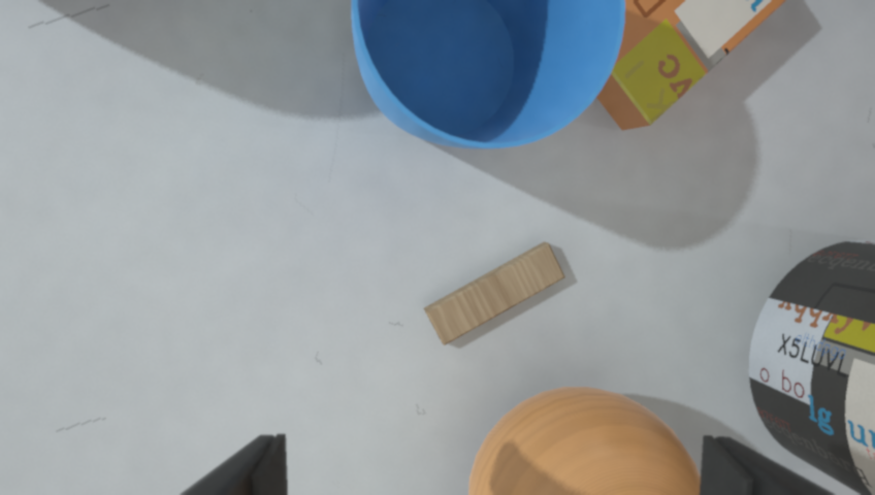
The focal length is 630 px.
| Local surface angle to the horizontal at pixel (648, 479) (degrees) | 37 |
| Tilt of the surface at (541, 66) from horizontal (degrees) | 83 |
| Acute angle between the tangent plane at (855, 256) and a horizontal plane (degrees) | 89 |
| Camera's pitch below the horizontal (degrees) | 78 |
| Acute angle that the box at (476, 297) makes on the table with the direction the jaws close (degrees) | 27 |
